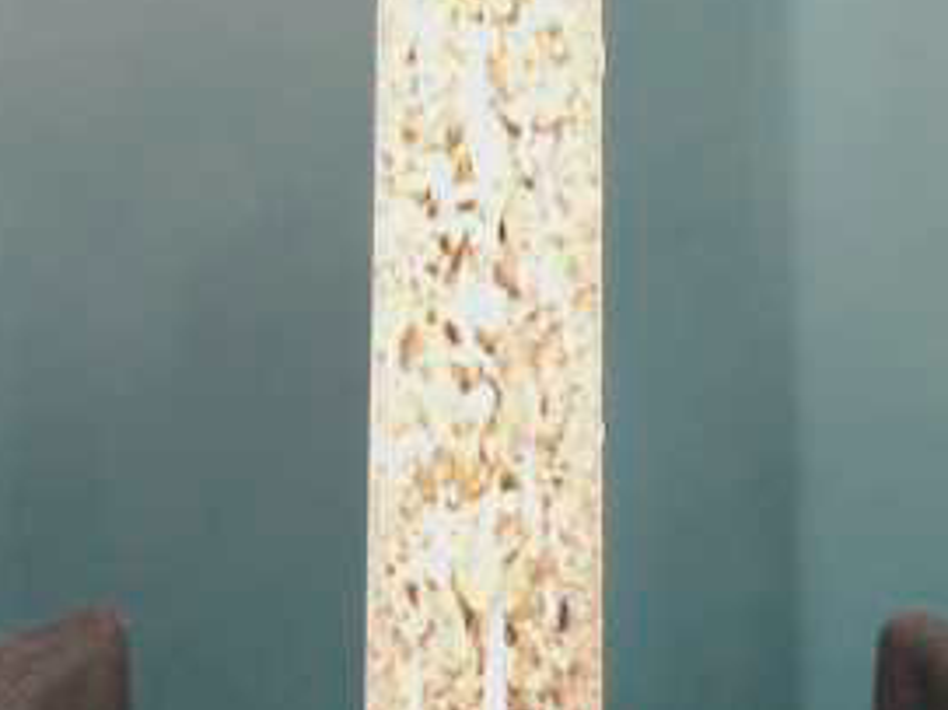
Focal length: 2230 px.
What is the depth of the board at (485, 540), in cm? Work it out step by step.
Real size ≈ 1.6 cm
Edge pixels: (369, 540), (603, 540)
Size in pixels = 603 − 369 = 234 px
Depth = focal length × real size ÷ size in pixels = 2230 × 1.6 ÷ 234 = 15.2 cm
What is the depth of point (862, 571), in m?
0.198
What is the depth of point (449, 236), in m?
0.152
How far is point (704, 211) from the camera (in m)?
0.203
